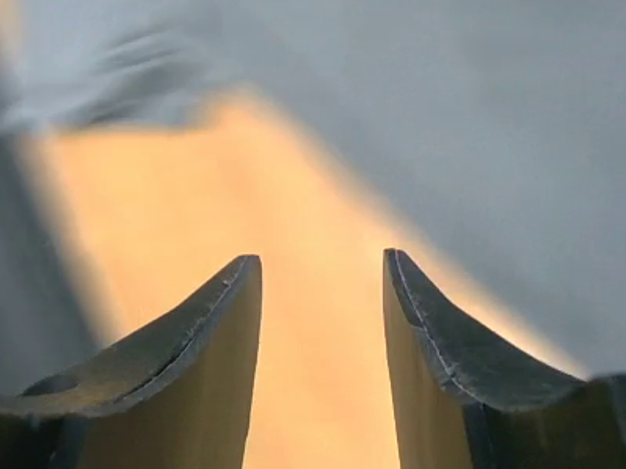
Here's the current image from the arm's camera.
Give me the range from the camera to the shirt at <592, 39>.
7.9 inches.
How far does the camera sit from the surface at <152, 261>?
13.0 inches.
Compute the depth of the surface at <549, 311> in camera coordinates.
9.4 inches.
